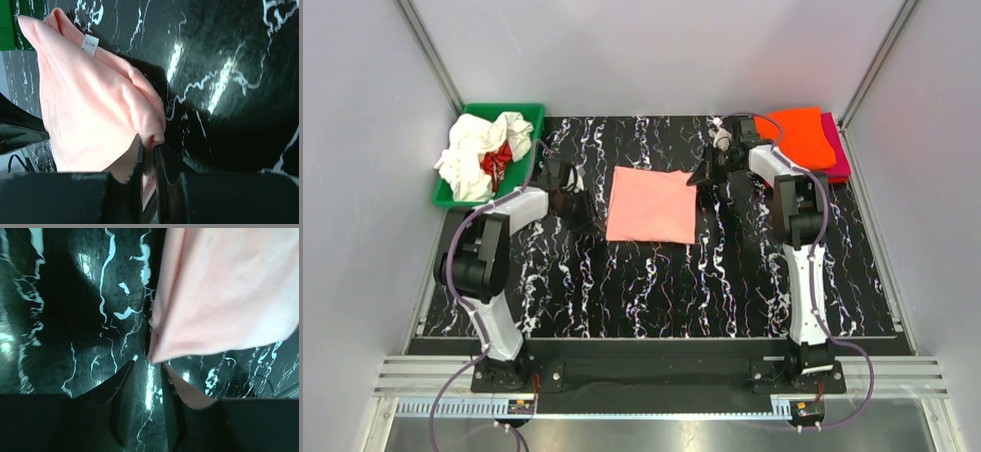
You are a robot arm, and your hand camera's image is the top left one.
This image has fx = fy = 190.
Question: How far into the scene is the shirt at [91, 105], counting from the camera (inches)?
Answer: 6.9 in

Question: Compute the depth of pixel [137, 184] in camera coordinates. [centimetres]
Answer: 7.6 cm

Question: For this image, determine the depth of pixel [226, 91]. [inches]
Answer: 4.1 in

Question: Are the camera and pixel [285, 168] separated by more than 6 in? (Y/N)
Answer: N

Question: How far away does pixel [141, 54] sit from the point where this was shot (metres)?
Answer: 0.147 m

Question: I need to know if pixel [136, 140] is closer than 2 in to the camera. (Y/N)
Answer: N

